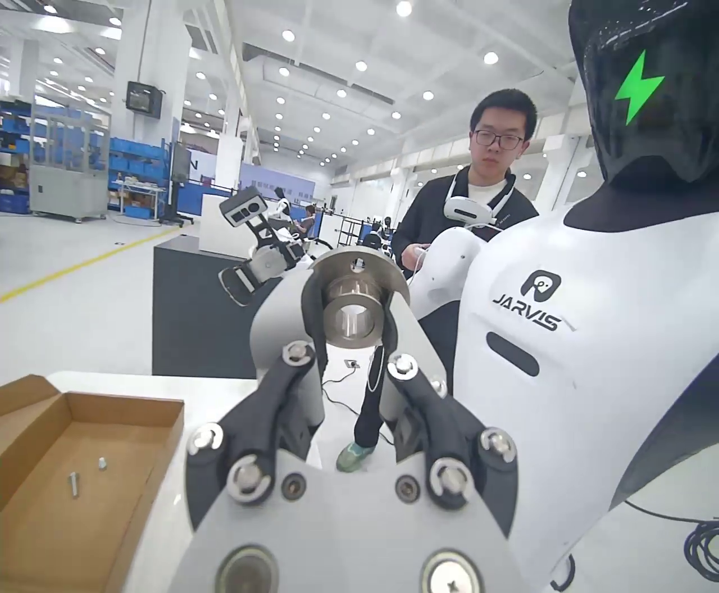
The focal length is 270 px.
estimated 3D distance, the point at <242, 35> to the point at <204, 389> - 6.68 meters
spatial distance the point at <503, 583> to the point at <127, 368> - 2.19 meters
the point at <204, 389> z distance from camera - 0.65 meters
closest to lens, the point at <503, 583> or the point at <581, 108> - The point at <503, 583>
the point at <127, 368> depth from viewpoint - 1.64 meters
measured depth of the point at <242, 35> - 4.62 meters
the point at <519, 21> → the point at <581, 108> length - 1.61 meters
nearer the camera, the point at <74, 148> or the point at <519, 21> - The point at <519, 21>
